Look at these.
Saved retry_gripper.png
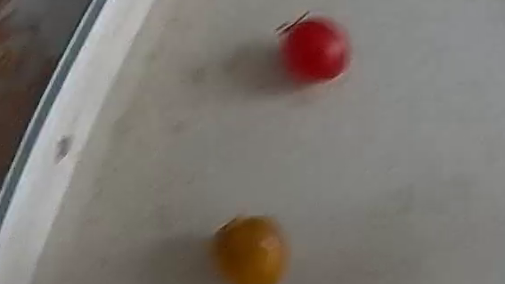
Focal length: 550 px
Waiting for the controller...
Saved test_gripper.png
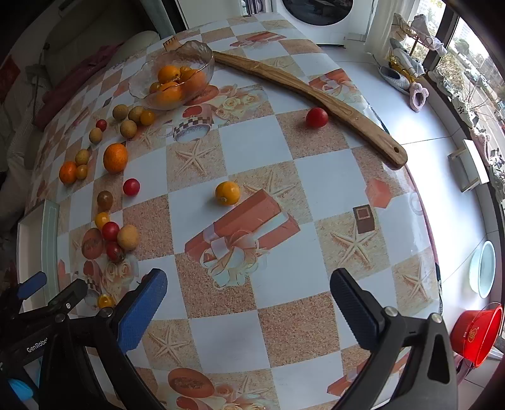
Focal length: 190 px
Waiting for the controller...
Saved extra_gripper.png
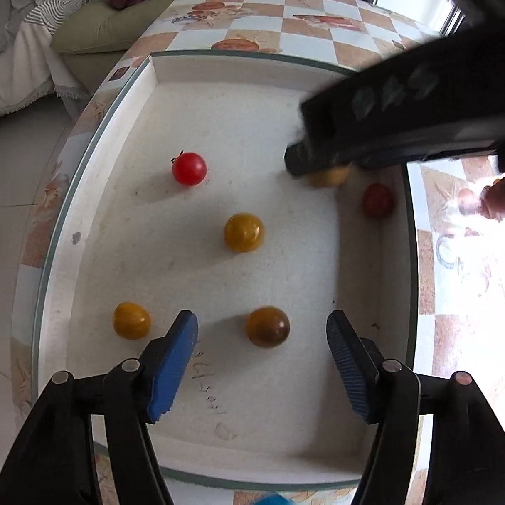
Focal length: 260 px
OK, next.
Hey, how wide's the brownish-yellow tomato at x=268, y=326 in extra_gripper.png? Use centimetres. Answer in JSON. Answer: {"estimate_cm": 2.3}
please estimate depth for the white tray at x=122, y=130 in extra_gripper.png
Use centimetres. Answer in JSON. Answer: {"estimate_cm": 16.4}
